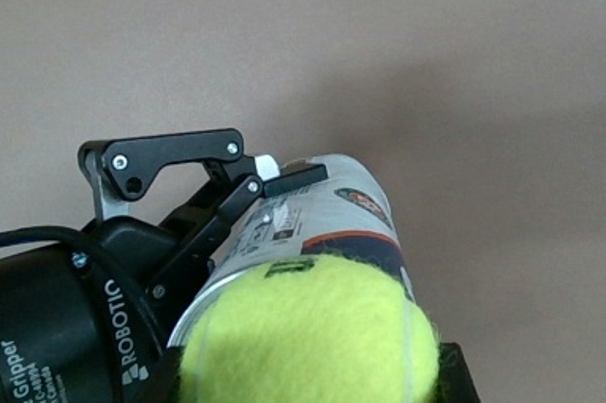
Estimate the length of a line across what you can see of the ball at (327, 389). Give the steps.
True size ≈ 5.7 cm
Endpoints: (179, 389), (437, 389)
Size in pixels = 437 - 179 = 258 px
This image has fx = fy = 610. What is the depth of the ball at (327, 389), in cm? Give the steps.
Distance from the camera = focal length * true size / size in pixels = 610 * 5.7 / 258 = 13.5 cm
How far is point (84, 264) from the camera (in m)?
0.212
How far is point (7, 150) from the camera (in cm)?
47.3
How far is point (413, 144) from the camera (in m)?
0.375
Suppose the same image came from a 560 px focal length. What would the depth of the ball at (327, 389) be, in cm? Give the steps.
Distance from the camera = focal length * true size / size in pixels = 560 * 5.7 / 258 = 12.4 cm
